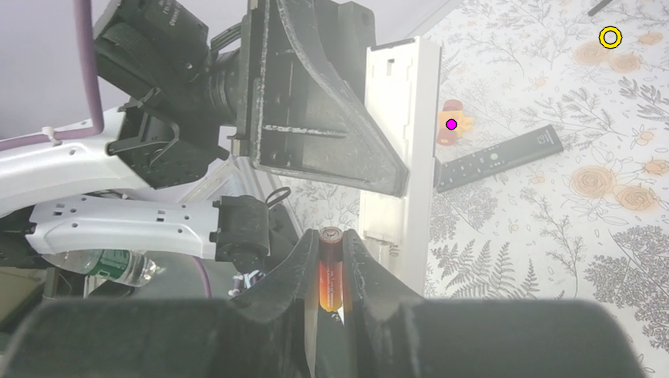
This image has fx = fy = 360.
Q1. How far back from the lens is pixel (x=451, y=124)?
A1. 48.4 cm

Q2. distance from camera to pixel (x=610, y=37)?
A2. 44.7 cm

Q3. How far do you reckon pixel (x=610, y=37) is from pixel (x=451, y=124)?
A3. 21.8 cm

